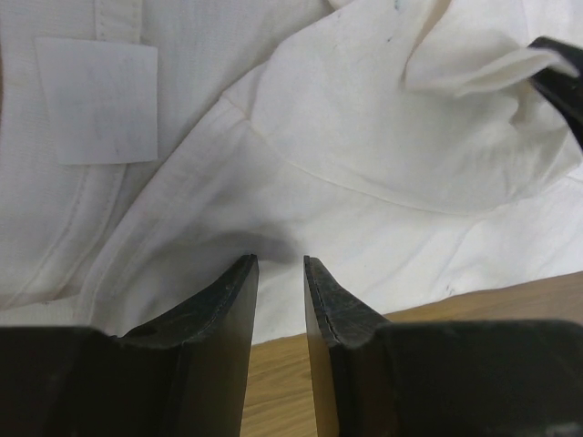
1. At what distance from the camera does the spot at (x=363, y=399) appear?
about 4.6 cm
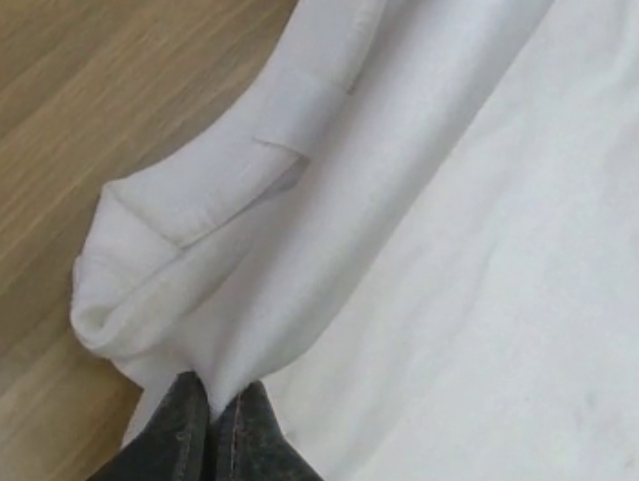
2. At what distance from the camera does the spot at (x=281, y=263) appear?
about 12.7 cm
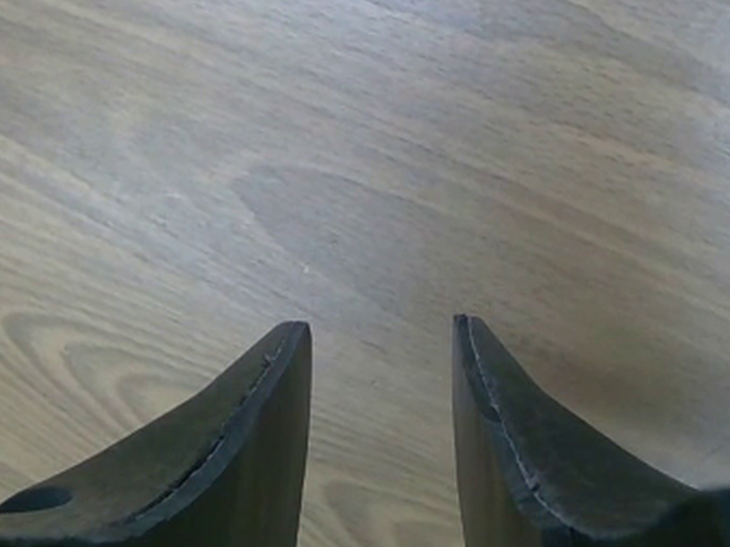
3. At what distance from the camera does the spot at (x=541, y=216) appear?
about 20.2 cm
